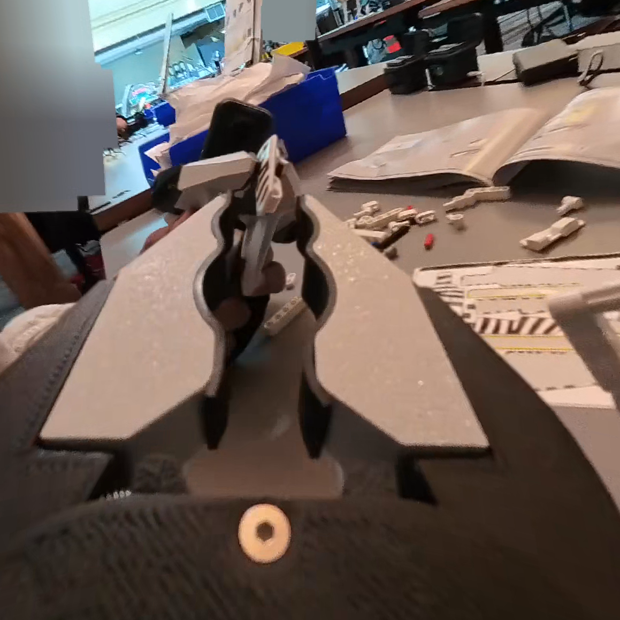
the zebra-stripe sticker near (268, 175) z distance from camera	0.149 m
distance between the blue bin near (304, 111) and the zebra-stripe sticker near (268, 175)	0.494 m
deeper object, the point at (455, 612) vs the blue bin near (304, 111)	the blue bin near (304, 111)
